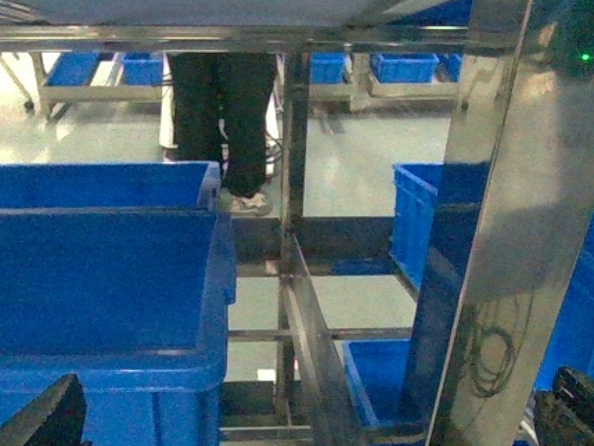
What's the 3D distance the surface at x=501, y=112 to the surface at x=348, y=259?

About 34.2 in.

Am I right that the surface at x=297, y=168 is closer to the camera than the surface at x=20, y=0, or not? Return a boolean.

False

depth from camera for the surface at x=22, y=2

About 10.9 in.

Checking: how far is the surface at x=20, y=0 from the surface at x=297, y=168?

About 28.0 in.

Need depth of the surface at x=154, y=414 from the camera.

About 12.5 in.

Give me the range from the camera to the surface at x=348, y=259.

About 40.6 in.

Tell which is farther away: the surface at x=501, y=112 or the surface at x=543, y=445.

The surface at x=501, y=112.

